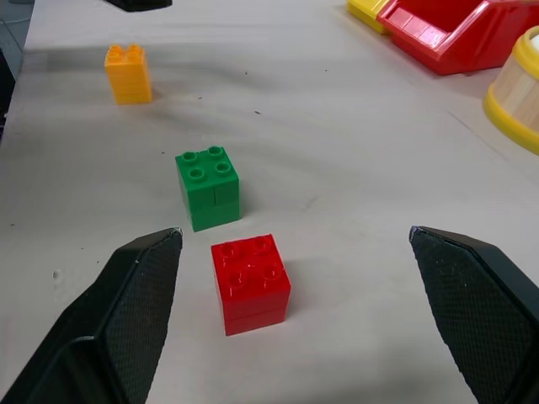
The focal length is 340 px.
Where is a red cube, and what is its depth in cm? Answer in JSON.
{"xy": [251, 284], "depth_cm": 14.5}
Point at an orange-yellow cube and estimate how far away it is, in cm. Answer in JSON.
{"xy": [128, 74], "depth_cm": 27.3}
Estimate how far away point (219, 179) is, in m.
0.186
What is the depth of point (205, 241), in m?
0.201
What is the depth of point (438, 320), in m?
0.087
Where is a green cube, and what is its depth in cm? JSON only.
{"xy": [209, 186], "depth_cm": 18.3}
